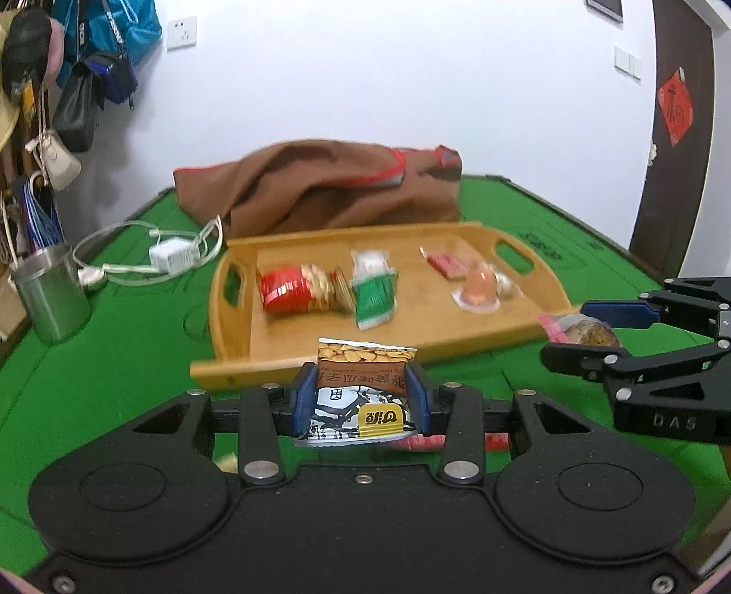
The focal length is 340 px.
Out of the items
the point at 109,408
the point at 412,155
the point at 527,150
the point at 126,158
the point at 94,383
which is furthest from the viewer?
the point at 527,150

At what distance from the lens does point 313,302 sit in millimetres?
309

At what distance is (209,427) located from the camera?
0.085 meters

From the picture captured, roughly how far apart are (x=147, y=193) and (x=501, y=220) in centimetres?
94.2

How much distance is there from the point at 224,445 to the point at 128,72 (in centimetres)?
75.4

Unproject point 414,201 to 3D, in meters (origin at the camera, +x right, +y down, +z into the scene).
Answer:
(0.072, -0.124, 0.475)

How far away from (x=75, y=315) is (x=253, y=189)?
0.298 metres

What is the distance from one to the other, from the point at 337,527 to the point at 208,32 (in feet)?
3.336

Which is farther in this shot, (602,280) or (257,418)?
(602,280)

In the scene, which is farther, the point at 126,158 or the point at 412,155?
the point at 126,158

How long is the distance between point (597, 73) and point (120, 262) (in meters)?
1.446

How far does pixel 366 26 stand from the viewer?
70.4cm

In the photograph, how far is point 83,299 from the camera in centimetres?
31.2

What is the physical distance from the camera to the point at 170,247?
0.416 metres

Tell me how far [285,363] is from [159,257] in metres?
0.290

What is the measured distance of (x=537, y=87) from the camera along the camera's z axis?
0.829 metres

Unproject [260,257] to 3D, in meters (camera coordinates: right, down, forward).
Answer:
(-0.136, -0.041, 0.434)

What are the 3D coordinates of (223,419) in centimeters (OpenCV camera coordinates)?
(-4.3, 4.0, 9.2)

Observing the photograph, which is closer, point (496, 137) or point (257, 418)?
point (257, 418)

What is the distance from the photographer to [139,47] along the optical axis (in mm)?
550

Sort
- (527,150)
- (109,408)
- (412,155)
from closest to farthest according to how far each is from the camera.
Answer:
(109,408), (412,155), (527,150)

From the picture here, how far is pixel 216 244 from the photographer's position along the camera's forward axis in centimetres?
49.2

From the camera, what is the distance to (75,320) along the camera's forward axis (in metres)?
0.293
